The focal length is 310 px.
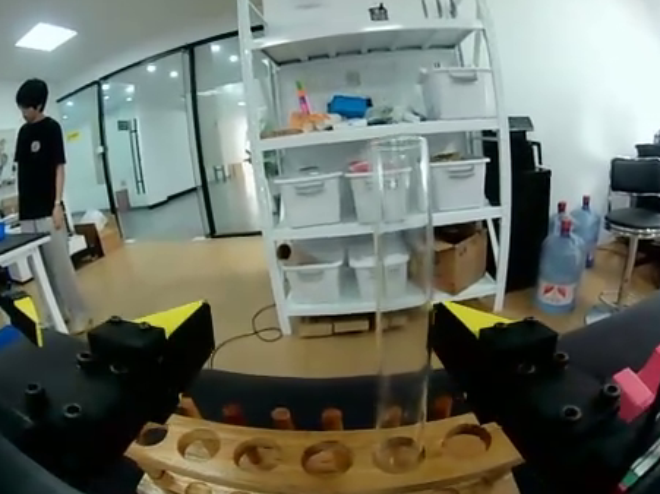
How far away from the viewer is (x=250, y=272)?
2.469 m

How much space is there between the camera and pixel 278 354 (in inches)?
58.34

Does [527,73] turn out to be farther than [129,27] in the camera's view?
No

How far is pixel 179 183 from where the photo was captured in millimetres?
3527

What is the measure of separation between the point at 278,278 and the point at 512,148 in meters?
1.462

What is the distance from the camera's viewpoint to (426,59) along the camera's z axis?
1.489 metres

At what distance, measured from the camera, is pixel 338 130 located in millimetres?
1234

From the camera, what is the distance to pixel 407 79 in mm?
1551

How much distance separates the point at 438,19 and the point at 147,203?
4.076 meters

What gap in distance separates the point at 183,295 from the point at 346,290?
1.307 meters

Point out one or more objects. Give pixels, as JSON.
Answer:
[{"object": "glass tube", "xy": [398, 297]}]

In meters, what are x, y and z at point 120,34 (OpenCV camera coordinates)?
(-2.621, -2.461, 2.448)

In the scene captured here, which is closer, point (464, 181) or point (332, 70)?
point (464, 181)

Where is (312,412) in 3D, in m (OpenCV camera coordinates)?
(-0.015, 0.141, 0.234)

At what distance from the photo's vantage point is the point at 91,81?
2.929 metres

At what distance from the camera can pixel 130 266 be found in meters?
2.711

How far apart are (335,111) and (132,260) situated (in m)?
2.765

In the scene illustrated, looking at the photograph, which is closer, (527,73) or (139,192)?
(527,73)
